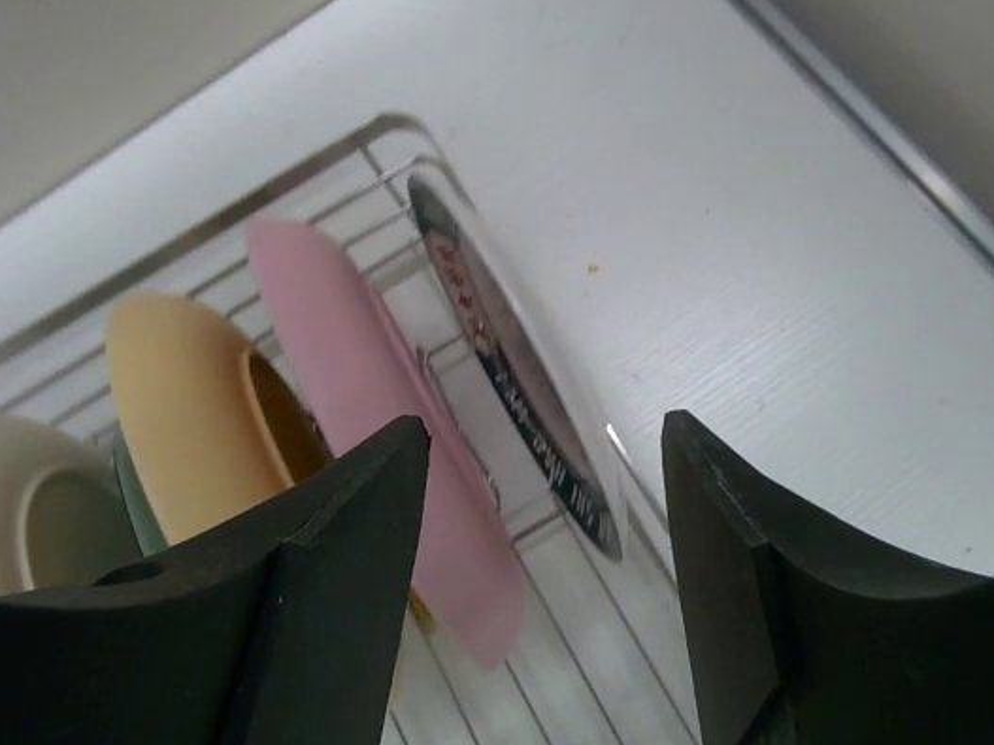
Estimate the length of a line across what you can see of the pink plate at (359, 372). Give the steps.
Actual span ≈ 16.4 cm
Edge pixels: (270, 222), (512, 644)
Span in the image = √((512 − 270)² + (644 − 222)²) = 486 px
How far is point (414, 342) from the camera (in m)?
0.423
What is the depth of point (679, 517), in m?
0.123
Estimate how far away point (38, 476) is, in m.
0.268
